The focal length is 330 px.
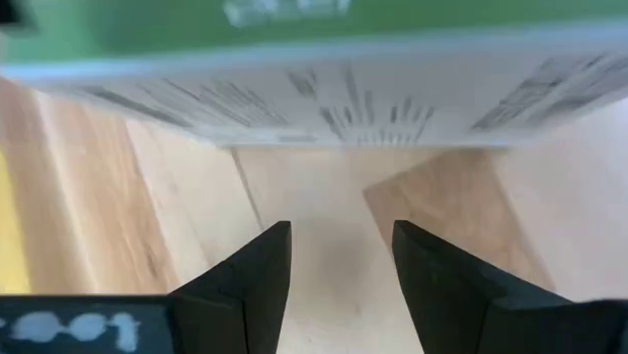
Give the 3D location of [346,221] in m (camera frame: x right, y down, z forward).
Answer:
(0.013, 0.017, 0.127)

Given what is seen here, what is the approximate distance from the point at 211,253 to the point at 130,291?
4.4cm

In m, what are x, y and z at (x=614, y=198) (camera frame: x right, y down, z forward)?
(0.101, 0.007, 0.109)

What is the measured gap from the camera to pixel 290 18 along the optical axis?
0.157ft

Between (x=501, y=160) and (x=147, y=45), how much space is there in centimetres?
11.6

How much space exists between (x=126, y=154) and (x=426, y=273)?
140mm

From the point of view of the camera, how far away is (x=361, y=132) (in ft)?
0.326

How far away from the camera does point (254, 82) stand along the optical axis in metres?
0.061

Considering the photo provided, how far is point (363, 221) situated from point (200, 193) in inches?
2.79

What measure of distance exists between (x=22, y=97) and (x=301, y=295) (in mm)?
175

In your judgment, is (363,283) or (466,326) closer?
(466,326)

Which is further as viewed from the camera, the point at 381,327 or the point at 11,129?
the point at 11,129

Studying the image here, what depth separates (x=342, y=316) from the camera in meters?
0.125

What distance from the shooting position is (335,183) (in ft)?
0.426

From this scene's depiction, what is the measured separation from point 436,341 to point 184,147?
122 millimetres

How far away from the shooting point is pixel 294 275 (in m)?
0.130

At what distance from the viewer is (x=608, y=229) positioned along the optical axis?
0.108 metres

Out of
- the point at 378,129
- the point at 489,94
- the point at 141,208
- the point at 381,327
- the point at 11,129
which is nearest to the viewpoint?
the point at 489,94

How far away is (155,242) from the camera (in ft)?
0.475

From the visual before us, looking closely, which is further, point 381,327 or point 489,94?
point 381,327

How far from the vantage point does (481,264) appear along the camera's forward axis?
7.3cm

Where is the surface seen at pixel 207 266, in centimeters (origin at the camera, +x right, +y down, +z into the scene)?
(-4.5, 3.8, 13.9)

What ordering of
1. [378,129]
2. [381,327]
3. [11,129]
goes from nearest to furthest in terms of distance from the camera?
1. [378,129]
2. [381,327]
3. [11,129]
